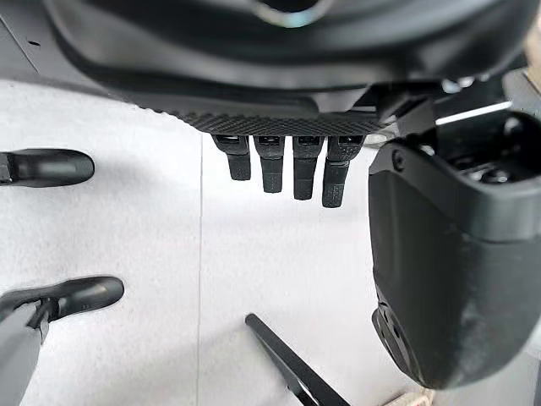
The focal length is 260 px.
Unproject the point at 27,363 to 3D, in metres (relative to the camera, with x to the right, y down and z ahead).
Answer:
(-0.292, 0.171, 0.284)

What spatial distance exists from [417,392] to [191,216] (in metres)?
1.252

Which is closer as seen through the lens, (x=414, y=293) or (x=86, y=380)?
(x=414, y=293)

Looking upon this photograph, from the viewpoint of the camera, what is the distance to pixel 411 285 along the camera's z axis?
7.0 centimetres

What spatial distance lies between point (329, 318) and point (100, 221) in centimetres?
66.5

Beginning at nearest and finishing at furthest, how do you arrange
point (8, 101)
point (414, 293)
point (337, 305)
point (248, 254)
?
point (414, 293) < point (8, 101) < point (248, 254) < point (337, 305)

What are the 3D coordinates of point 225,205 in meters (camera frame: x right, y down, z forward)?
(-0.138, -0.016, 0.596)

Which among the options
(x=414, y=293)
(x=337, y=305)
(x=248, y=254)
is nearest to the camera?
(x=414, y=293)

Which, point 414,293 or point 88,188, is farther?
point 88,188

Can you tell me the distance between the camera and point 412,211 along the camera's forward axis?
6.4cm

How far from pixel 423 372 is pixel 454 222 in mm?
48

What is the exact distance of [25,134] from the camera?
422 mm

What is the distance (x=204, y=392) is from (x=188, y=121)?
0.709 m

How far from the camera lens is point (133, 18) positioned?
4.3 centimetres

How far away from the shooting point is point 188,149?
1.788 ft

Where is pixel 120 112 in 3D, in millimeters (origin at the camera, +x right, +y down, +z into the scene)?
(-308, -186, 482)

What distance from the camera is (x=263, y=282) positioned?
667mm

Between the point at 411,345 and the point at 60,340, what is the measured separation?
2.036ft

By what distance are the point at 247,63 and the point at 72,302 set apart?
0.550m

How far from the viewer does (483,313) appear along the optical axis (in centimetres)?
5.6

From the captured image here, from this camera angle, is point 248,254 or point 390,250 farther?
point 248,254

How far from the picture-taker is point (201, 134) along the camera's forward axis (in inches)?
21.85

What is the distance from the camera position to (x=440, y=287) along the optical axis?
0.061 meters
